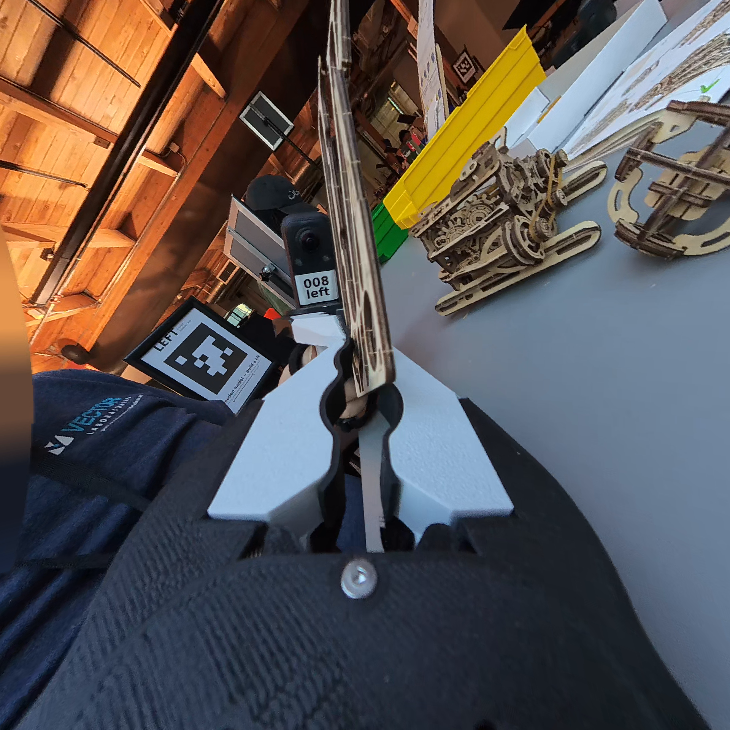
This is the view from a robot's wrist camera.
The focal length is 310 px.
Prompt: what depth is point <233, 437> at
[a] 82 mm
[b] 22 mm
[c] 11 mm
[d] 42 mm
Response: [a] 82 mm

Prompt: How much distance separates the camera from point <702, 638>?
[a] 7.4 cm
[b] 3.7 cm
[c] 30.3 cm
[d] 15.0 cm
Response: [a] 7.4 cm

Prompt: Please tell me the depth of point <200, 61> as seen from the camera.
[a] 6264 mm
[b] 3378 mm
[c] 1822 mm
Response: [b] 3378 mm

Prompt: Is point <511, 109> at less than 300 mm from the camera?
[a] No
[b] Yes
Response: [a] No

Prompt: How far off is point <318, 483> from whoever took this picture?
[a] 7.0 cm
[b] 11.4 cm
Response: [a] 7.0 cm

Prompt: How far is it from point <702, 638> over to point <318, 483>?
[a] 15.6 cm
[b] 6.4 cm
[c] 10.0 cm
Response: [c] 10.0 cm

